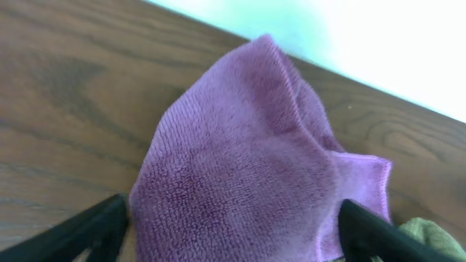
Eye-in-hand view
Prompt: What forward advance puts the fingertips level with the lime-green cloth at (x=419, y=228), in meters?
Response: 0.073

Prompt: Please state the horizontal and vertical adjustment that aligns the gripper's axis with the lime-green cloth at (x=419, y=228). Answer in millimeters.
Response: 157 right and 85 down

